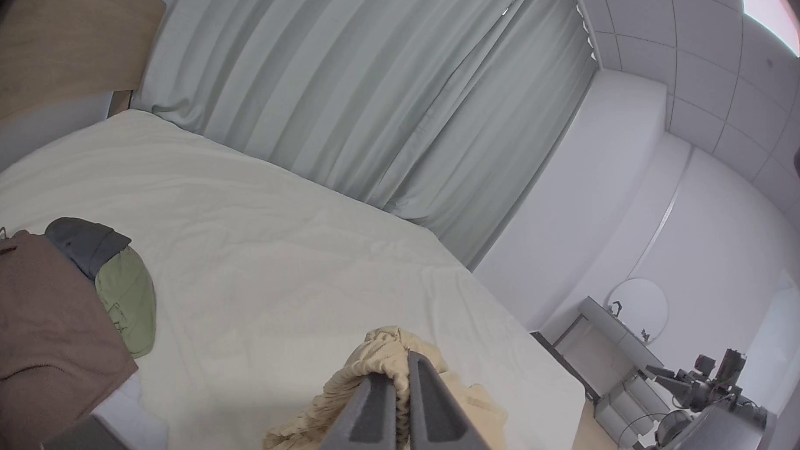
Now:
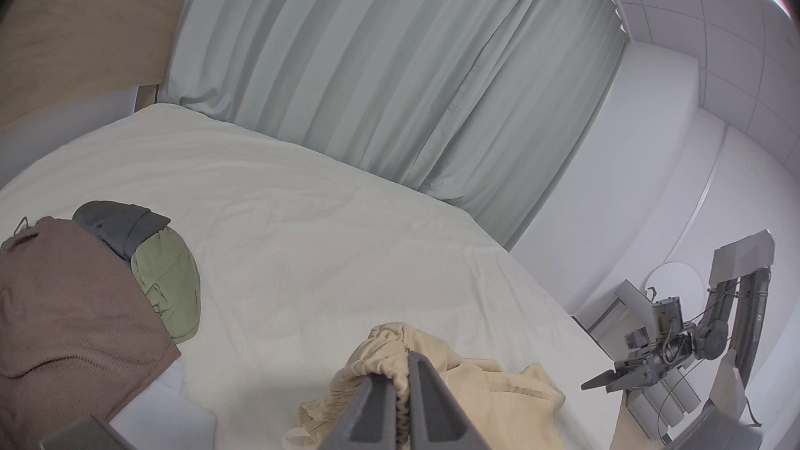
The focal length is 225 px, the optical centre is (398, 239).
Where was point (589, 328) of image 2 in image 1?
[554, 343]
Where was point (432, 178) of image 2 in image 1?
[397, 197]
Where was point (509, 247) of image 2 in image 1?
[472, 267]
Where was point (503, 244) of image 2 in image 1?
[466, 263]
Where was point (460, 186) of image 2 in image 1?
[424, 206]
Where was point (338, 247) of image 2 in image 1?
[290, 269]
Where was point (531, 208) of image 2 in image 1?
[495, 228]
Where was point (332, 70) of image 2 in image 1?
[303, 88]
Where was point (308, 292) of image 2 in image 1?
[256, 314]
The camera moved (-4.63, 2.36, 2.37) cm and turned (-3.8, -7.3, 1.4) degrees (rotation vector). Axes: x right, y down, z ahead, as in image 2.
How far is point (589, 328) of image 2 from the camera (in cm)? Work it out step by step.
Match in image 1: (554, 343)
Lens distortion: too large to triangulate
Estimated depth ~ 172.6 cm
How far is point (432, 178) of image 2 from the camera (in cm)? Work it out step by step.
Match in image 1: (397, 197)
Lens distortion: small
Corrected for the turn = (397, 197) rotated by (3.8, 7.3, -1.4) degrees = (425, 181)
Parallax in x = 425 - 432 = -7 px, too small to triangulate
Estimated depth ~ 143.4 cm
